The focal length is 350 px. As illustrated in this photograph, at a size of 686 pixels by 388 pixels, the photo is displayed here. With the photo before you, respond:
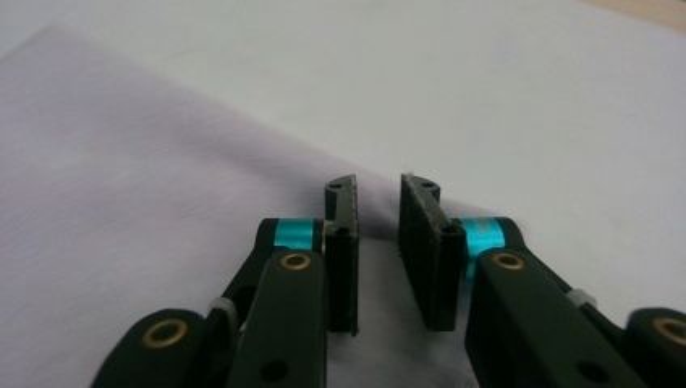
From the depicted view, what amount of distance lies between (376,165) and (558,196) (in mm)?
75

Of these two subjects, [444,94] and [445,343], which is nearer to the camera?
[445,343]

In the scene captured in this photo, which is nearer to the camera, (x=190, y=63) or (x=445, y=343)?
(x=445, y=343)

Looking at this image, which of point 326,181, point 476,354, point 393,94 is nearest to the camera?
point 476,354

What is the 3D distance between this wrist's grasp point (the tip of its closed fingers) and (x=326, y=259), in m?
0.038

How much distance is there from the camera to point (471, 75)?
0.171 metres

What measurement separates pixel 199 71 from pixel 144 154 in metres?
0.048

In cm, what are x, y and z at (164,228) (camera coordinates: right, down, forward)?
(-6.3, 1.2, 12.4)

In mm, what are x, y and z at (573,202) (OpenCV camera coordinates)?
(93, 4, 141)

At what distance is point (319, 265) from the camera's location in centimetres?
6.7

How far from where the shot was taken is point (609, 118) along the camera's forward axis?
0.164 metres

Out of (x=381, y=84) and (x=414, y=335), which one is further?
(x=381, y=84)

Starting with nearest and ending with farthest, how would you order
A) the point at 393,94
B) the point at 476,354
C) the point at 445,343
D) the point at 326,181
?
the point at 476,354 → the point at 445,343 → the point at 326,181 → the point at 393,94

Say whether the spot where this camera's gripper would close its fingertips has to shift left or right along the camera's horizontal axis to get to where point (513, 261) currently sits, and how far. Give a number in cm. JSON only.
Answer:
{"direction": "right", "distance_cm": 2.5}

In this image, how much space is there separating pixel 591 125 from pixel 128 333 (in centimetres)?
19.0

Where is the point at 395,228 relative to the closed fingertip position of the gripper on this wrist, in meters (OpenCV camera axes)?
(0.010, 0.006, 0.011)

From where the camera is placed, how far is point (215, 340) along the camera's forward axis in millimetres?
58

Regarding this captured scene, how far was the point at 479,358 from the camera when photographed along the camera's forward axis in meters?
0.068

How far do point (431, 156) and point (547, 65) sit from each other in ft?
0.295

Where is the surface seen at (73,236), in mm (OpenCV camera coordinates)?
(-93, 15, 121)

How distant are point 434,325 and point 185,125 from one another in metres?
0.123

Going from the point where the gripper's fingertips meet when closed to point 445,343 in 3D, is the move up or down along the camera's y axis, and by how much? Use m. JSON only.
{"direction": "down", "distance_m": 0.038}

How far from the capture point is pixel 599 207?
0.140m

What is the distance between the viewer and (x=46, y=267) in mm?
115

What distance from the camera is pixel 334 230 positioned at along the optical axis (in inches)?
3.10

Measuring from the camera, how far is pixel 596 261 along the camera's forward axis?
12.9cm

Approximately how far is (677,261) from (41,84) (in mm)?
268
